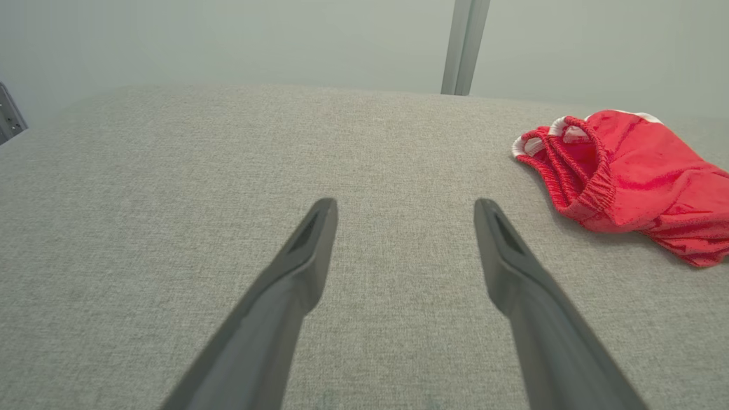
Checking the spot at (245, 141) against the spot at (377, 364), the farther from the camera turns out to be the spot at (245, 141).
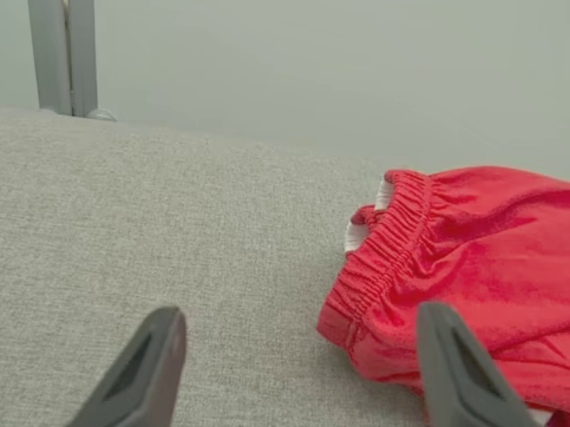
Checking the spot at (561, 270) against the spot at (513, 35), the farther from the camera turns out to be the spot at (513, 35).
